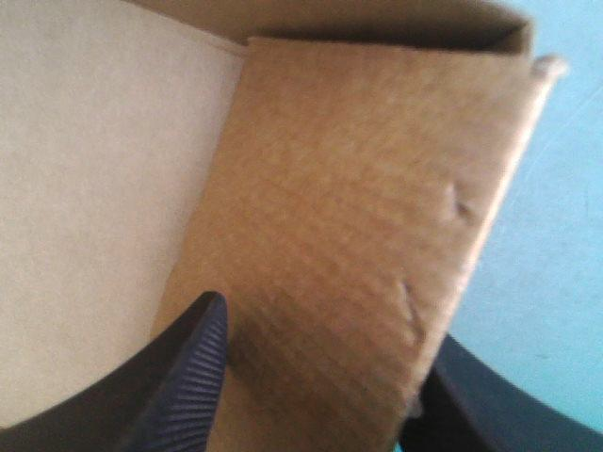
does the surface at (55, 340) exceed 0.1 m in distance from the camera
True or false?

true

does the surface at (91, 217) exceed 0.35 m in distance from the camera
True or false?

false

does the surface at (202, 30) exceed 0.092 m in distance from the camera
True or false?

true

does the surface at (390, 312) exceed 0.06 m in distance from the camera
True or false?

true

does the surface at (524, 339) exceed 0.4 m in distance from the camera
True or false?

false

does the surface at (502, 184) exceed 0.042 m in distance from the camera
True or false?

true

